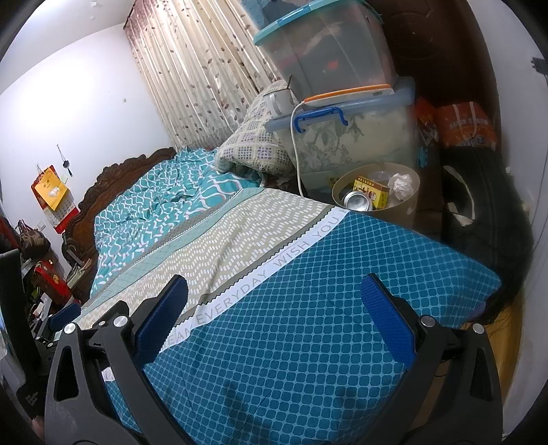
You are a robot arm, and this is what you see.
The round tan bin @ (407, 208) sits 363 mm from the camera.
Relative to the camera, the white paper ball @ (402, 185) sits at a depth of 367 mm.
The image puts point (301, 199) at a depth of 508 mm.
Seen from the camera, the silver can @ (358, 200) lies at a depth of 415 mm.
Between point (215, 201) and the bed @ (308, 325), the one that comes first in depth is the bed @ (308, 325).
